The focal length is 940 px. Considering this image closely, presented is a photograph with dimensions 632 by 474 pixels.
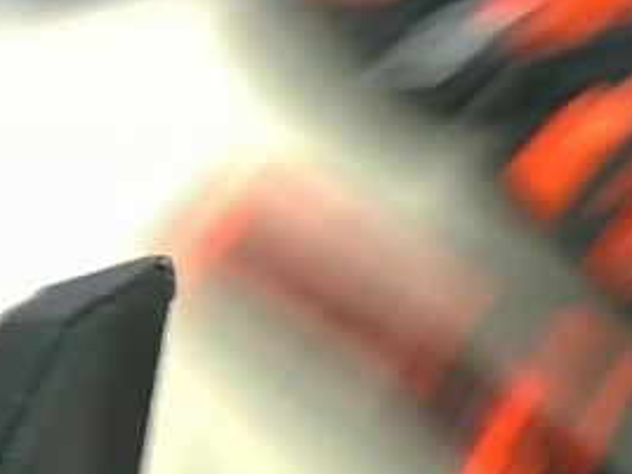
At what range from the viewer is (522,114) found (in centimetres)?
22.8

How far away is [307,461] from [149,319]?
7.8cm

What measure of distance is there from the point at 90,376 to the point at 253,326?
0.380 feet

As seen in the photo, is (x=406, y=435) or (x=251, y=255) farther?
(x=251, y=255)

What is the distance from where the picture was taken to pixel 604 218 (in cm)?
19.4

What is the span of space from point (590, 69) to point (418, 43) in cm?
5.0

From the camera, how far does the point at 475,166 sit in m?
0.229

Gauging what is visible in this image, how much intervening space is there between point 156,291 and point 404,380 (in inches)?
3.42

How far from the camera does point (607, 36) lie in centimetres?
24.6

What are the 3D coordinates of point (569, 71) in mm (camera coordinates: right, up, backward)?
(66, 43, -236)

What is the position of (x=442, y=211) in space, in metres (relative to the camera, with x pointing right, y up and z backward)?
(0.030, 0.006, -0.220)

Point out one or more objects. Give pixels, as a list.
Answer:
- knife (465, 378)

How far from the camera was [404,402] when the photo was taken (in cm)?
17.5

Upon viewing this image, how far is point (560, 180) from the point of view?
208mm

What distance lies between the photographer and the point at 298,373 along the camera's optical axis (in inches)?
7.25

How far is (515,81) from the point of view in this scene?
238 millimetres
